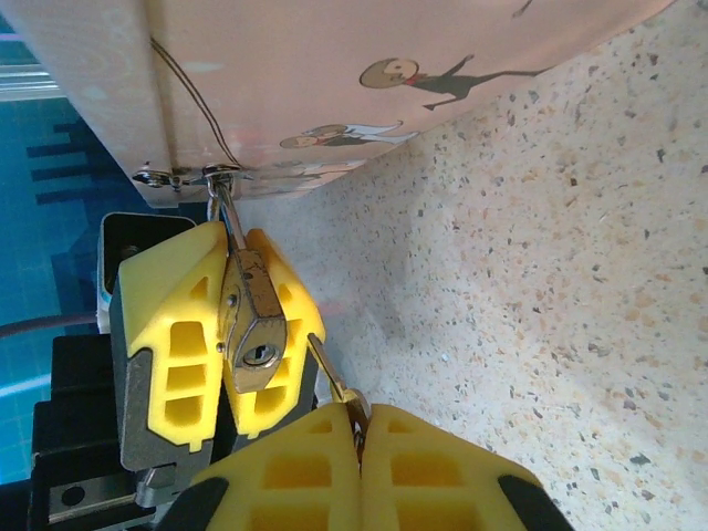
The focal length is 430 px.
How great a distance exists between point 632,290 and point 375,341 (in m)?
0.172

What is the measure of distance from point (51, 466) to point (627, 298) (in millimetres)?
176

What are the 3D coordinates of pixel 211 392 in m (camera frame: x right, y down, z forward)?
(-0.042, 0.036, 0.126)

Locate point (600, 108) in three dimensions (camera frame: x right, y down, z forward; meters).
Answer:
(0.056, -0.037, 0.098)

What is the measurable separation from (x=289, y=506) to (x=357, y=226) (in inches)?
7.67

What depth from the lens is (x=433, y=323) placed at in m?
0.190

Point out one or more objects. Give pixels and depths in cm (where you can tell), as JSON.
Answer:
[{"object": "speckled desk", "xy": [531, 277], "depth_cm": 12.9}, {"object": "small brass-gold padlock", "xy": [252, 315], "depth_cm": 10.1}, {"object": "thin dark-grey metal key", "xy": [329, 368]}, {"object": "pink rectangular picture tin", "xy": [332, 55]}]

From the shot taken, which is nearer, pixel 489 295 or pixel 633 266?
pixel 633 266

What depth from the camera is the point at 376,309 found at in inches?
9.69

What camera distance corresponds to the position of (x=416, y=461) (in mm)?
73

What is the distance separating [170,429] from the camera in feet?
0.404

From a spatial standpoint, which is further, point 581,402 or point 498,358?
point 498,358

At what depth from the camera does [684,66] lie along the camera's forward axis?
81 millimetres

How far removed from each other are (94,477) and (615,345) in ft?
0.527

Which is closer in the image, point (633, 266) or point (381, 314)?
point (633, 266)

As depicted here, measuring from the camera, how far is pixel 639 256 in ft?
0.317

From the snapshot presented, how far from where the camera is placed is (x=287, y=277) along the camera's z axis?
0.402 feet

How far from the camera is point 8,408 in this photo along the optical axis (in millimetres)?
632
